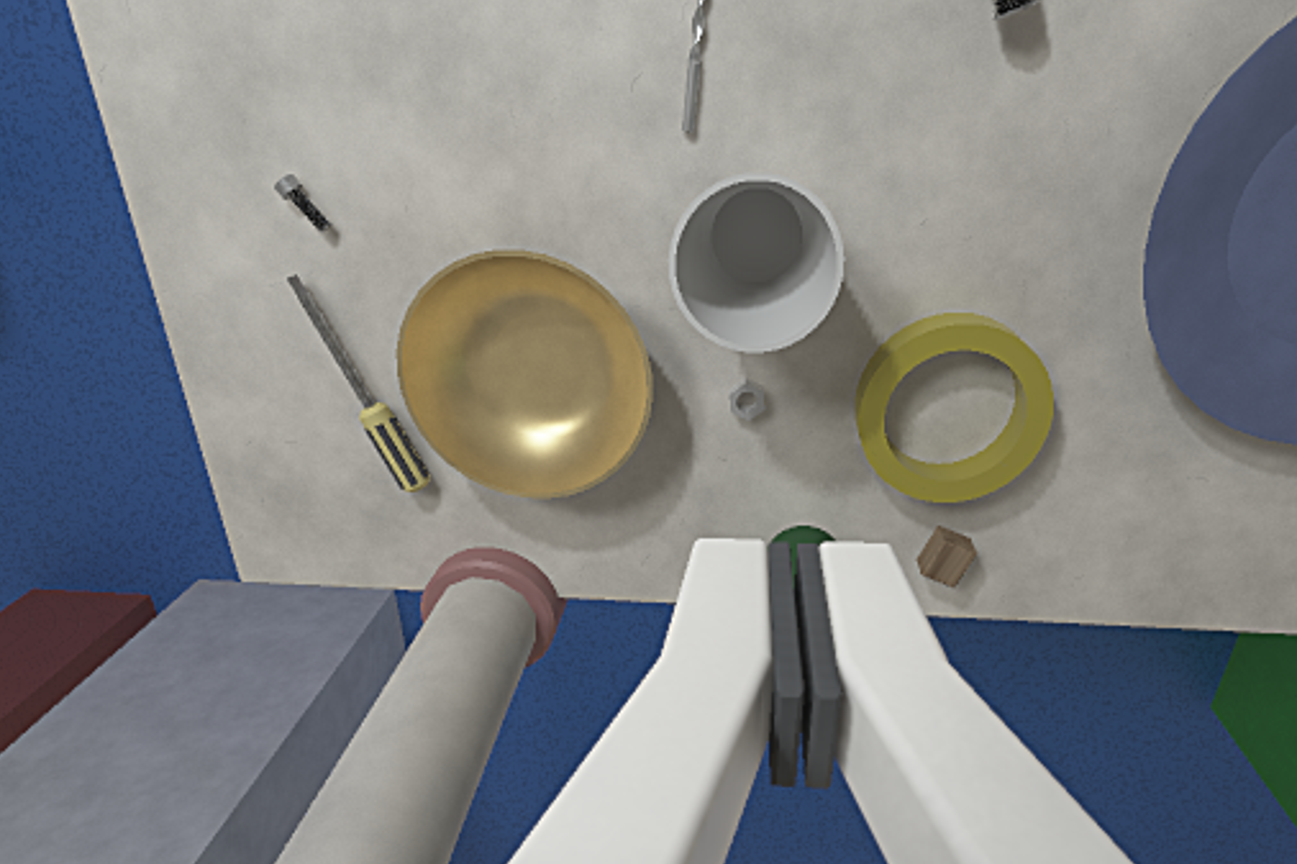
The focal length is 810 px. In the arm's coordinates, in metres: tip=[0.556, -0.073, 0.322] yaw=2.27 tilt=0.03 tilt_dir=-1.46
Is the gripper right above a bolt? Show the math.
Bolt: at (301, 201)
Going straight down, the gripper lands at: (769, 194)
Offset right in the picture ≈ -0.246 m
Offset up in the picture ≈ -0.006 m
Picture right, in the arm's axes = (cos(yaw), sin(yaw)) = (cos(2.27), sin(2.27)) = (-0.644, 0.765)
Picture up, in the arm's axes = (-sin(yaw), cos(yaw)) = (-0.765, -0.644)
Move = offset right · picture right + offset up · picture up = -0.246 · (-0.644, 0.765) + (-0.006) · (-0.765, -0.644) = (0.163, -0.184) m
New position = tip + move = (0.556, -0.073) + (0.163, -0.184) = (0.719, -0.257) m
Length of the move = √(0.163² + (-0.184)²) = 0.246 m
Lined up (within 0.02 m)? 0.246 ≥ 0.02, so no
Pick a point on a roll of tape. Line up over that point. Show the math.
Roll of tape: at (988, 460)
Going straight down, the gripper lands at: (769, 194)
Offset right in the picture ≈ 0.131 m
Offset up in the picture ≈ -0.138 m
Picture right, in the arm's axes = (cos(yaw), sin(yaw)) = (cos(2.27), sin(2.27)) = (-0.644, 0.765)
Picture up, in the arm's axes = (-sin(yaw), cos(yaw)) = (-0.765, -0.644)
Move = offset right · picture right + offset up · picture up = 0.131 · (-0.644, 0.765) + (-0.138) · (-0.765, -0.644) = (0.021, 0.189) m
New position = tip + move = (0.556, -0.073) + (0.021, 0.189) = (0.577, 0.116) m
Length of the move = √(0.021² + 0.189²) = 0.190 m
Lined up to begin with (within 0.02 m)? 0.190 ≥ 0.02, so no
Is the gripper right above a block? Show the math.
Block: at (947, 557)
Going straight down, the gripper lands at: (769, 194)
Offset right in the picture ≈ 0.116 m
Offset up in the picture ≈ -0.199 m
Picture right, in the arm's axes = (cos(yaw), sin(yaw)) = (cos(2.27), sin(2.27)) = (-0.644, 0.765)
Picture up, in the arm's axes = (-sin(yaw), cos(yaw)) = (-0.765, -0.644)
Move = offset right · picture right + offset up · picture up = 0.116 · (-0.644, 0.765) + (-0.199) · (-0.765, -0.644) = (0.078, 0.217) m
New position = tip + move = (0.556, -0.073) + (0.078, 0.217) = (0.634, 0.144) m
Length of the move = √(0.078² + 0.217²) = 0.231 m
Lined up (within 0.02 m)? 0.231 ≥ 0.02, so no
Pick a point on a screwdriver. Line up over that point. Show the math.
Screwdriver: at (372, 411)
Going straight down, the gripper lands at: (769, 194)
Offset right in the picture ≈ -0.225 m
Offset up in the picture ≈ -0.120 m
Picture right, in the arm's axes = (cos(yaw), sin(yaw)) = (cos(2.27), sin(2.27)) = (-0.644, 0.765)
Picture up, in the arm's axes = (-sin(yaw), cos(yaw)) = (-0.765, -0.644)
Move = offset right · picture right + offset up · picture up = -0.225 · (-0.644, 0.765) + (-0.120) · (-0.765, -0.644) = (0.237, -0.095) m
New position = tip + move = (0.556, -0.073) + (0.237, -0.095) = (0.793, -0.168) m
Length of the move = √(0.237² + (-0.095)²) = 0.255 m
Lined up to begin with (within 0.02 m)? 0.255 ≥ 0.02, so no
